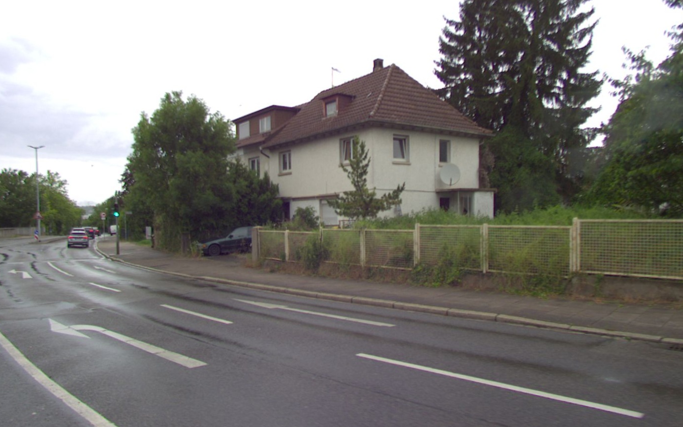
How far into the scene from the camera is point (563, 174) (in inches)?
1363

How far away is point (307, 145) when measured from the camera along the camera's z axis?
26.6 m

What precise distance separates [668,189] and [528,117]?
2349cm

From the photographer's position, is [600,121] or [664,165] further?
[600,121]

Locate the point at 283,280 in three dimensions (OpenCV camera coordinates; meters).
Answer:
(-1.60, 1.81, 13.52)

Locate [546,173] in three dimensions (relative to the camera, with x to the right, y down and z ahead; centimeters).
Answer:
(1347, -254, 3370)

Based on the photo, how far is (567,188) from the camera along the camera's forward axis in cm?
3459

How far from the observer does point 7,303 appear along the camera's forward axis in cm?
1009

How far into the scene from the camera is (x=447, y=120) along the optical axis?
25406mm

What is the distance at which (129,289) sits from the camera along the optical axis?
490 inches

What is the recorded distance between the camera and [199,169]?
2368cm

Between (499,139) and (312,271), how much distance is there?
21.8m

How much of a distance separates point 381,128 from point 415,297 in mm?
14188

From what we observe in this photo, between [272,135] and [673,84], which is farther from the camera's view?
[272,135]

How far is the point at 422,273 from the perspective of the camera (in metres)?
12.5

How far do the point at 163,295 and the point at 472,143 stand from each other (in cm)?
2006

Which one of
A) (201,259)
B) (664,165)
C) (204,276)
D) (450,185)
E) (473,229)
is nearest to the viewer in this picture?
(473,229)

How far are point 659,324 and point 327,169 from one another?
19.1 metres

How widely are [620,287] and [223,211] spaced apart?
2111 cm

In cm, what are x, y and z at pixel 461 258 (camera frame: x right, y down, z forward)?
(283, 105, 1195)

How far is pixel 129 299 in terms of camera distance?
10670 mm

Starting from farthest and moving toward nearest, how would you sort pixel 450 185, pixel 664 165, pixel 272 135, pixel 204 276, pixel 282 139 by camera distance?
pixel 272 135, pixel 282 139, pixel 450 185, pixel 204 276, pixel 664 165

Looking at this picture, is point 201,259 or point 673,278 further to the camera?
point 201,259
